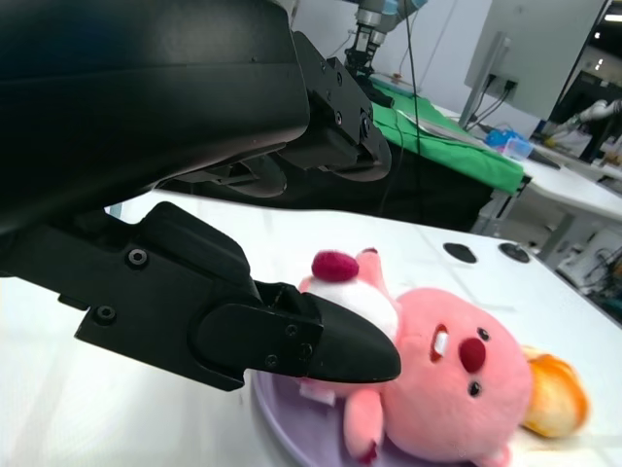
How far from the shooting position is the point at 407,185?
37.87 inches

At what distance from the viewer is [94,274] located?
80 millimetres

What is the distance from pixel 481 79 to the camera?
4.850ft

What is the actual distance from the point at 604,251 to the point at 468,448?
2.627m

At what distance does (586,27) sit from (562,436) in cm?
122.2

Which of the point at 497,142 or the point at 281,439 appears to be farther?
the point at 497,142

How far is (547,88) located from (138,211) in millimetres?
1323

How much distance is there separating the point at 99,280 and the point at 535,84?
1.532m

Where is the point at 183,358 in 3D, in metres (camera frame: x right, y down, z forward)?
(-0.032, 0.030, 0.091)

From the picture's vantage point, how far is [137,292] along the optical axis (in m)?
0.084

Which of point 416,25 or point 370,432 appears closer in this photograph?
point 370,432

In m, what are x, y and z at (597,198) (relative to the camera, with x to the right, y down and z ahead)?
(0.875, -0.108, 1.188)

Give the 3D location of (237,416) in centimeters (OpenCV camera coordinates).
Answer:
(-5.6, 13.1, 27.5)

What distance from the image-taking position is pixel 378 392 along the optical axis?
26.4 centimetres

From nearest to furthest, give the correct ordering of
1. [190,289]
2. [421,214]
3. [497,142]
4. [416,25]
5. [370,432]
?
[190,289] → [370,432] → [421,214] → [497,142] → [416,25]

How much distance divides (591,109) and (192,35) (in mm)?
2542

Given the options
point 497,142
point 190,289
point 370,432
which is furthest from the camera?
point 497,142

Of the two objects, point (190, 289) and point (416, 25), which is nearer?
point (190, 289)

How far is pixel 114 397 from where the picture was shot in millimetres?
258

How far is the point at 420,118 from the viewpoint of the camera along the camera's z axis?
3.805 ft

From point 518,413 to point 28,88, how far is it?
0.295m

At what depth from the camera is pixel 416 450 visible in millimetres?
254

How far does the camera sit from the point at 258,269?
1.438 ft
